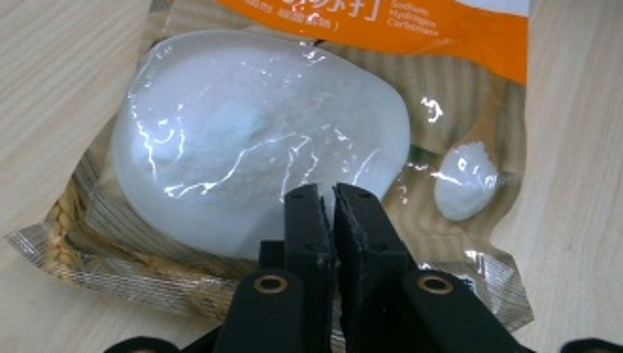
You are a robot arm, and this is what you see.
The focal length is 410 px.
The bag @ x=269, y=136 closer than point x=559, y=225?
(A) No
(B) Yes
(B) Yes
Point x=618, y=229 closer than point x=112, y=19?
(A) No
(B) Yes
(B) Yes
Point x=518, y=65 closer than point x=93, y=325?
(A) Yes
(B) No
(B) No
